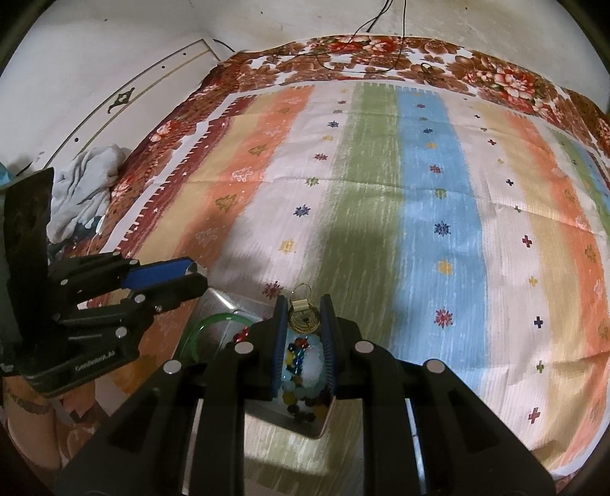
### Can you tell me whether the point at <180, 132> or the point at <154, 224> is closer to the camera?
point at <154, 224>

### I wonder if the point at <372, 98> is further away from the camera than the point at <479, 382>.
yes

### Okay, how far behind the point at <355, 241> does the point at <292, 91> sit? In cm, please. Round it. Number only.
28

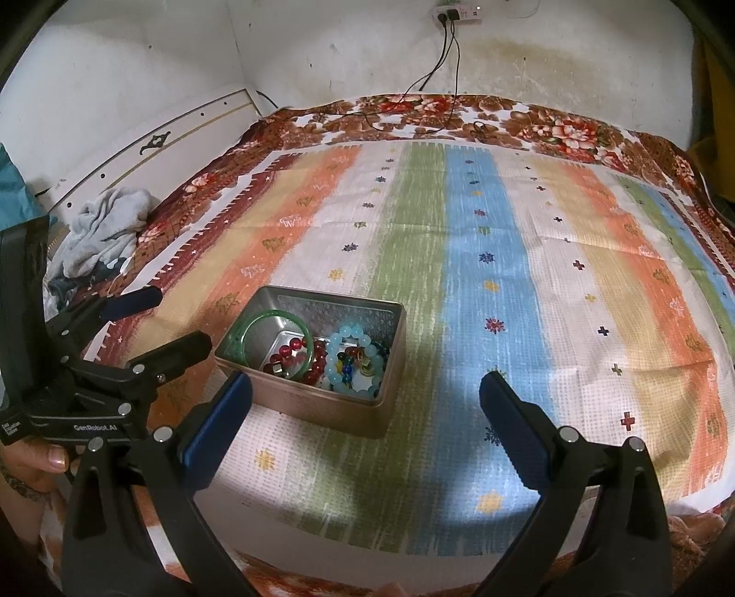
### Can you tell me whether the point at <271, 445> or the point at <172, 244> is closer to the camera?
point at <271, 445>

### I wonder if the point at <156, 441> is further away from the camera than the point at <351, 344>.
no

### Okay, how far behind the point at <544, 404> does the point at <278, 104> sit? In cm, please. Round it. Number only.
88

